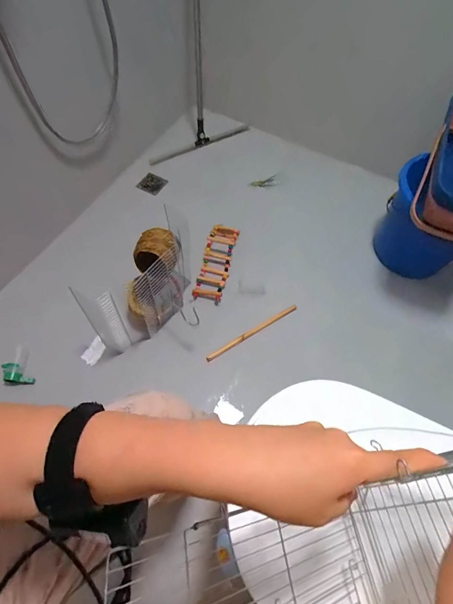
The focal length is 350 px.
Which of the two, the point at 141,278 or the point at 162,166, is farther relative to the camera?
the point at 162,166

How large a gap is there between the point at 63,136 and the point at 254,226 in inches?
27.72

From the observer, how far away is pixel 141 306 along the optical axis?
39.11 inches

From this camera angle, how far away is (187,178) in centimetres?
134.1

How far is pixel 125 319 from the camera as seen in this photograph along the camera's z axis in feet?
3.368

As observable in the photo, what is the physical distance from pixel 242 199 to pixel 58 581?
1.223 metres

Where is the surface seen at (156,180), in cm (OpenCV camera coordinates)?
(-26.9, -46.8, 134.3)

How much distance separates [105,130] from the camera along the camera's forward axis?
1.144 metres

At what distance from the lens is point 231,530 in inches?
19.31

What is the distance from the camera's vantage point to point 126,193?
1407mm

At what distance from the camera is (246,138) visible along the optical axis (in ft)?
4.651

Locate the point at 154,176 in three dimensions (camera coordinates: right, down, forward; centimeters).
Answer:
(-27.5, -47.8, 132.8)

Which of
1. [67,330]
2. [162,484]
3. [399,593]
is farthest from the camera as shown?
[67,330]

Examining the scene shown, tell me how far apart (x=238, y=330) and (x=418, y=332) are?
0.621 metres

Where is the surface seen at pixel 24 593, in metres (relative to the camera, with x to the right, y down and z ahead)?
(-0.213, 0.308, 0.369)

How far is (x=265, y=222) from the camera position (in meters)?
1.353

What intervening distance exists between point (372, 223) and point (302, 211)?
0.873ft

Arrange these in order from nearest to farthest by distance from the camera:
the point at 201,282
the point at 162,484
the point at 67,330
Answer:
1. the point at 162,484
2. the point at 67,330
3. the point at 201,282

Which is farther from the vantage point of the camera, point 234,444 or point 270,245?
point 270,245

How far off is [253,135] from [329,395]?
116.0cm

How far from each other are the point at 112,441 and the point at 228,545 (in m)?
0.365

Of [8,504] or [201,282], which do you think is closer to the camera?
[8,504]

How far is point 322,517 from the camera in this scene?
218 millimetres
